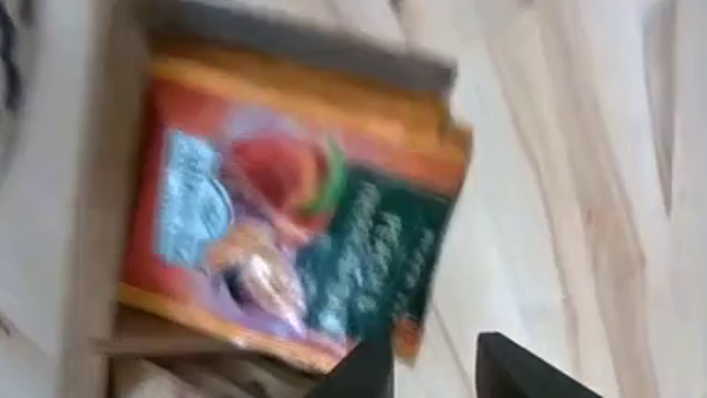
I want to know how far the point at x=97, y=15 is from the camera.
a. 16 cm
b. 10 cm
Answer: a
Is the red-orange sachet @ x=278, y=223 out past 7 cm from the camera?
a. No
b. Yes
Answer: b
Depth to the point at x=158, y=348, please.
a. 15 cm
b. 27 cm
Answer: a
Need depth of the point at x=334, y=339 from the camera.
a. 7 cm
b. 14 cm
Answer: b
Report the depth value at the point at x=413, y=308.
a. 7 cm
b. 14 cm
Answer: b
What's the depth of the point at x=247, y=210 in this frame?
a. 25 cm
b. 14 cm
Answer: b
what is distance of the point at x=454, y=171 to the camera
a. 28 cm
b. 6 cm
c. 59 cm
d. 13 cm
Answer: d
